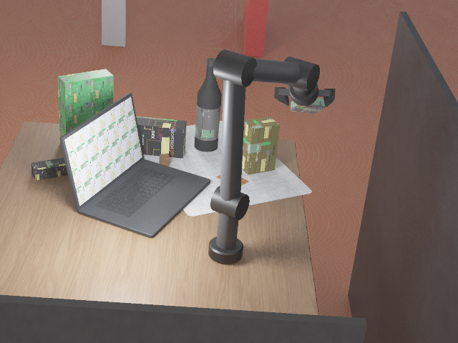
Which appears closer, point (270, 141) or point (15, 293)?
point (15, 293)

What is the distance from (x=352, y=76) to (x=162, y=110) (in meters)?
1.287

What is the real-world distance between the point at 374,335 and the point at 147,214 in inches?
33.52

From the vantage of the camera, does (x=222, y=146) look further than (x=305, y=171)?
No

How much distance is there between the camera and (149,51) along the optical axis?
16.698 ft

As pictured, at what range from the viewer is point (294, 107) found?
90.43 inches

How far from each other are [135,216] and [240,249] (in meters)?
0.327

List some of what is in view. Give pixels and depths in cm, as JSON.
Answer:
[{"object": "box", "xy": [260, 145], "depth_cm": 248.3}]

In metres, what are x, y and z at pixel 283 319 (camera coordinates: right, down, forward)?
(0.096, 0.263, 1.454)

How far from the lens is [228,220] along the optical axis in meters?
2.057

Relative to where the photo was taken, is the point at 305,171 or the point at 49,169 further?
the point at 305,171

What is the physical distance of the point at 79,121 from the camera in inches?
99.97

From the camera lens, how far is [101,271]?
2.036 m

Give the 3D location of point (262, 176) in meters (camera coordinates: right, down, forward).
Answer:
(0.104, 0.014, 2.519)

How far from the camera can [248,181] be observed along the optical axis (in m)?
2.481

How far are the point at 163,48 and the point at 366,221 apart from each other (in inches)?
104.55

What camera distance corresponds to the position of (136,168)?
247.4cm

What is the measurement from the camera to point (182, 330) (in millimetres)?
1466
